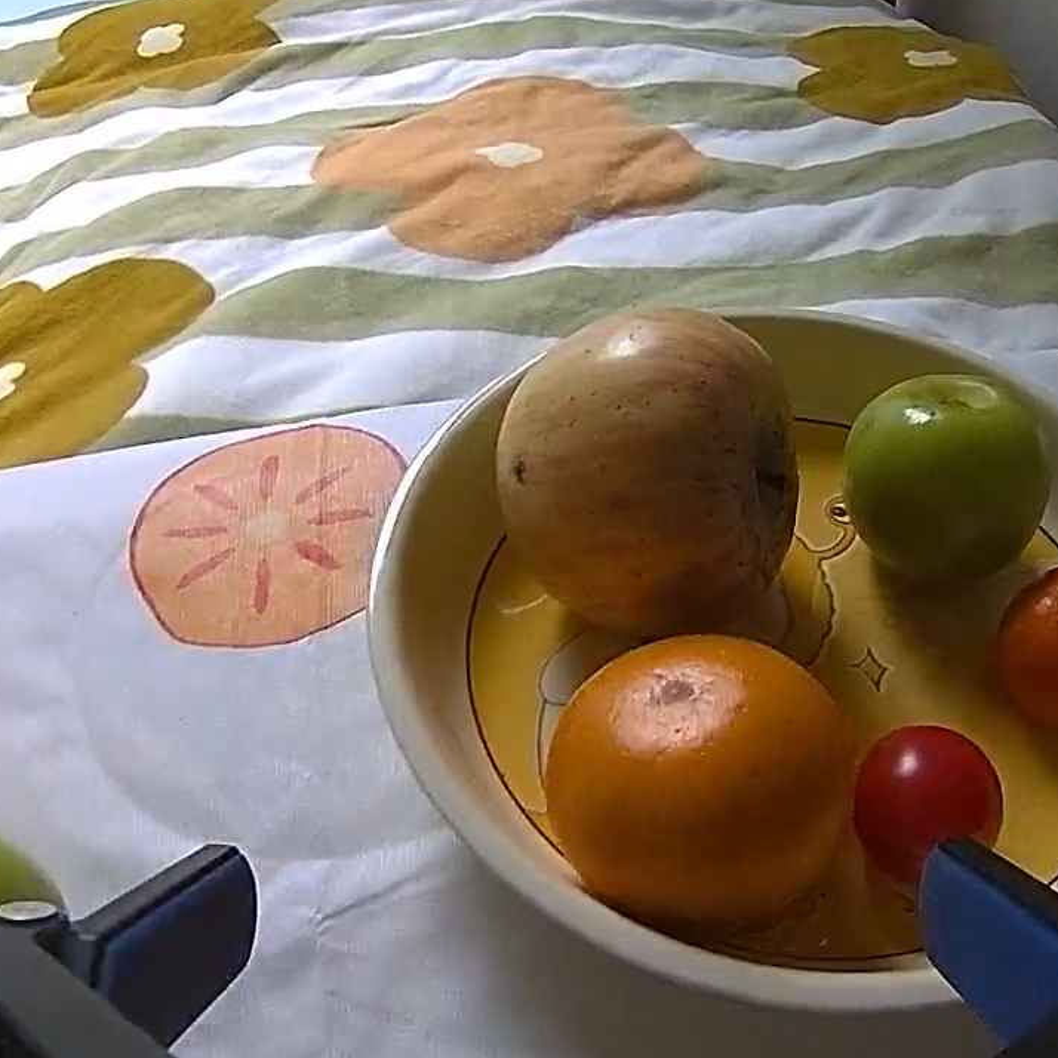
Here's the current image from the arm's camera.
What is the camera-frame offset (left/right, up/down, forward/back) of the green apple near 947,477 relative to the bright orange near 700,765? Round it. 6 cm to the right; 6 cm up; 6 cm forward
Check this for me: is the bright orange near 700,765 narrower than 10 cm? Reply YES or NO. YES
